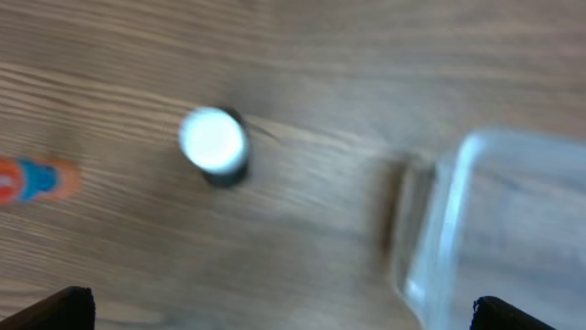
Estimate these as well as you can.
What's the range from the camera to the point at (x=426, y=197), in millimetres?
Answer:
309 millimetres
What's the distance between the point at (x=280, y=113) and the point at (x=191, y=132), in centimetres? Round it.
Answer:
12 centimetres
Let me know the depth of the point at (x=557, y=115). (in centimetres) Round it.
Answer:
32 centimetres
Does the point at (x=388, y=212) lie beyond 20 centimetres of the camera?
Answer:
yes
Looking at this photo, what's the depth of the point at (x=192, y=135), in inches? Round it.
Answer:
7 inches
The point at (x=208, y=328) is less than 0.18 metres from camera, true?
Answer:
no
